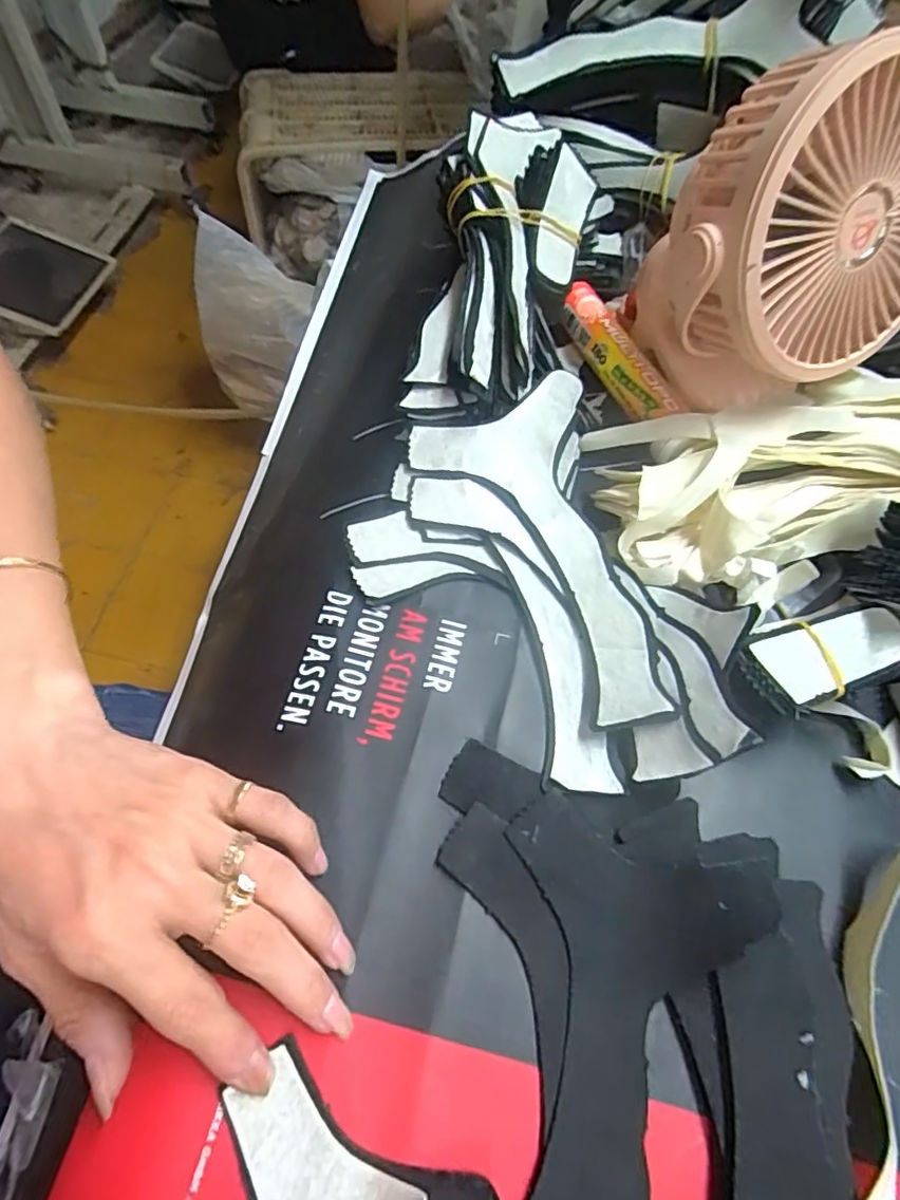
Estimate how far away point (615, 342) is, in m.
0.35
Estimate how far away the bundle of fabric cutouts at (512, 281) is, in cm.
34.0
